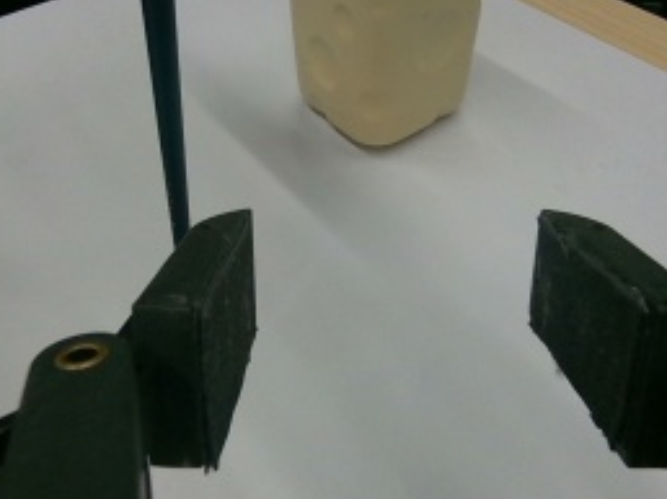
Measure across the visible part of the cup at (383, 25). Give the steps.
Physical size: about 9.5 cm
Edges: (293, 25), (476, 25)
Size in the image = 476 - 293 = 183 px
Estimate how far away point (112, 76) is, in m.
0.370
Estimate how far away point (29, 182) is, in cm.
30.4
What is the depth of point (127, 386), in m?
0.062
